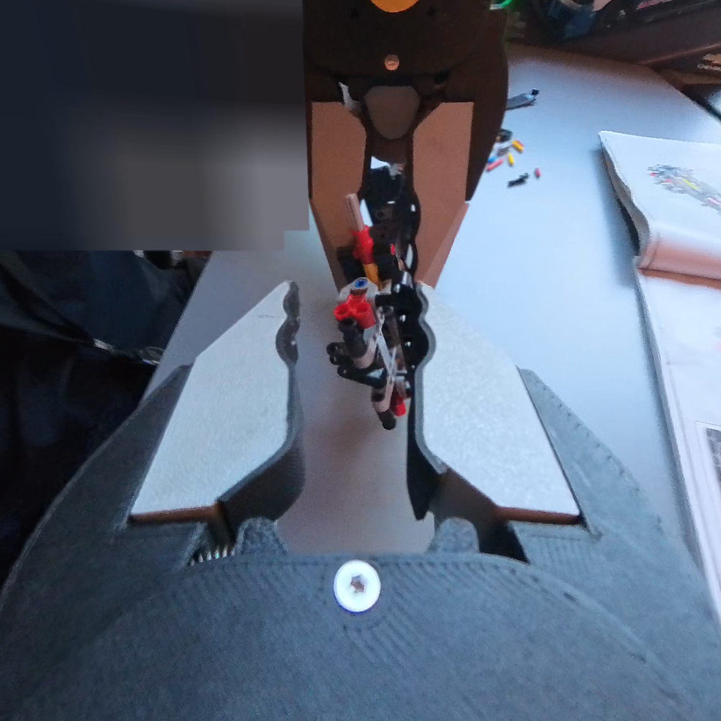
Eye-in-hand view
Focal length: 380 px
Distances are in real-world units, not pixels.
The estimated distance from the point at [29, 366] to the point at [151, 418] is 220 millimeters.
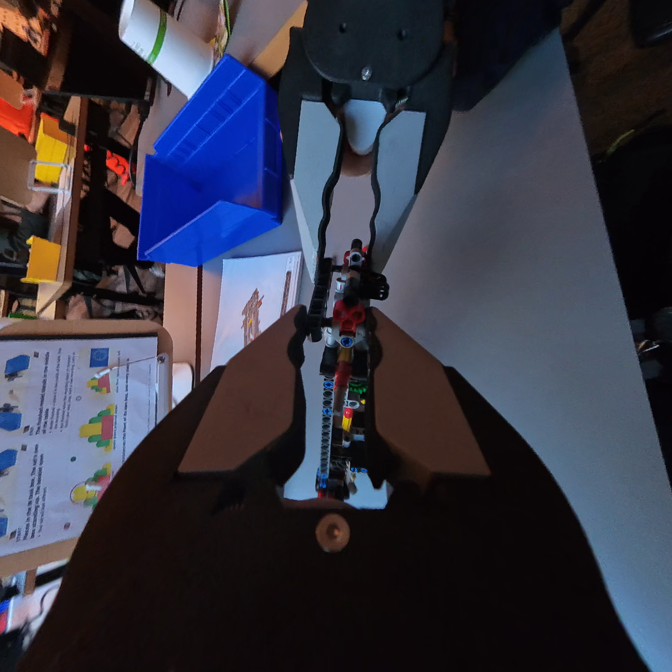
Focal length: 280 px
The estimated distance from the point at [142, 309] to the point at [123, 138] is 2771 millimeters.
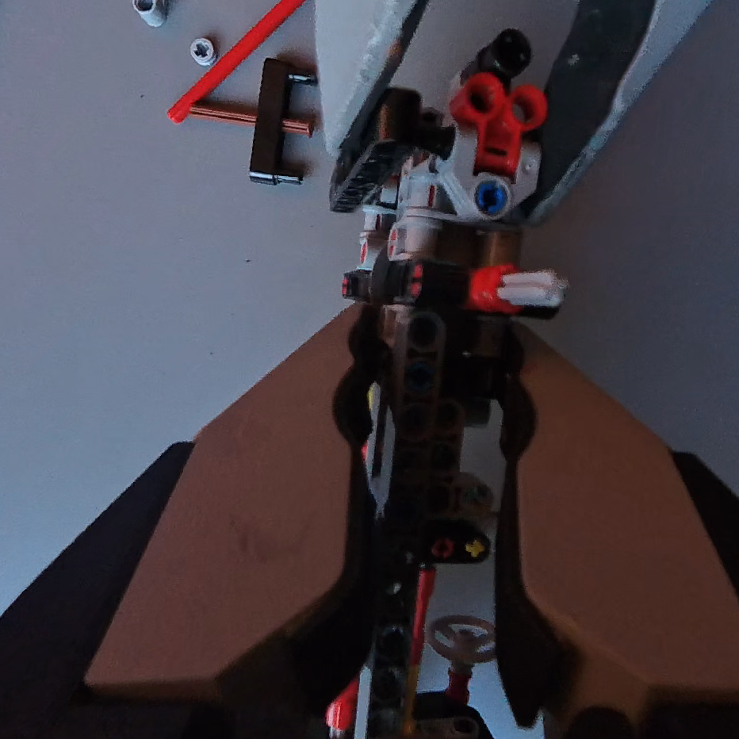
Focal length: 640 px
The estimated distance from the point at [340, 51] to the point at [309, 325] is 127 millimeters.
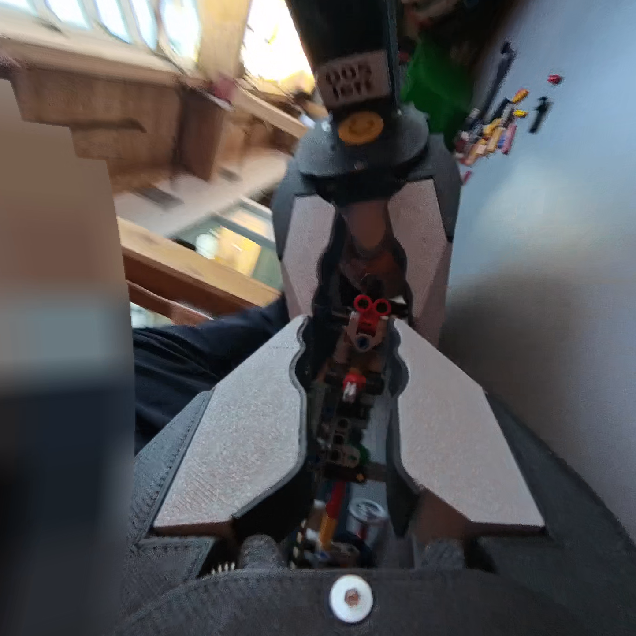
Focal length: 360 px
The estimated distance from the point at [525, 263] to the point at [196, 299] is 1073 millimeters.
